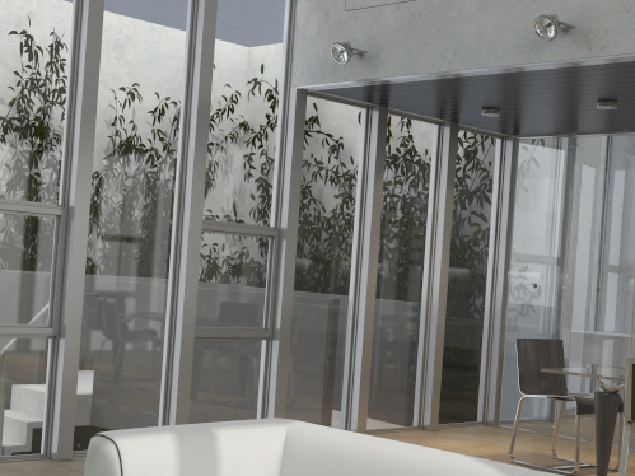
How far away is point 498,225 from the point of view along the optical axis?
34.4 ft

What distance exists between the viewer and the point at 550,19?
6634mm

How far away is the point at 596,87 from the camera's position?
7.62 m

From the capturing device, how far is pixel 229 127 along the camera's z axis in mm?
8265

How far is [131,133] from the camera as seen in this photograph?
7683mm

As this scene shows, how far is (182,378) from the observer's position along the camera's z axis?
25.9 feet

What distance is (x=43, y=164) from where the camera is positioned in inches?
285

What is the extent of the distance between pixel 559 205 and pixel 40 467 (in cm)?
522

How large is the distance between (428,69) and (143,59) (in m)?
1.93

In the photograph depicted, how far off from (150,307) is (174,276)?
0.28 metres

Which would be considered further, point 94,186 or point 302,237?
point 302,237

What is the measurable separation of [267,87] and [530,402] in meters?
3.83

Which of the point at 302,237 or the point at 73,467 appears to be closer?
the point at 73,467

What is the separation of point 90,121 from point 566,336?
472 centimetres

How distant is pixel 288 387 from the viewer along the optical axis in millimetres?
8733

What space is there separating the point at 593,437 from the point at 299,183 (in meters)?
3.45

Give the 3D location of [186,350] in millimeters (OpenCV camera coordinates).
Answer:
(-912, 787, 7901)

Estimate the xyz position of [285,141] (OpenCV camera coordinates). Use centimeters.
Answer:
(-24, -73, 860)

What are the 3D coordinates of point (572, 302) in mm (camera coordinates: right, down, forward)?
(2241, 566, 9841)

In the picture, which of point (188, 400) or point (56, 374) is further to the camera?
point (188, 400)

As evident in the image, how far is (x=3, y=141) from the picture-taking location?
704 centimetres

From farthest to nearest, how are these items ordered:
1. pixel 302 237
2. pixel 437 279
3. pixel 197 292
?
pixel 437 279, pixel 302 237, pixel 197 292

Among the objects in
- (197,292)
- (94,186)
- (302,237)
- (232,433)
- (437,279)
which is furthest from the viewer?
(437,279)
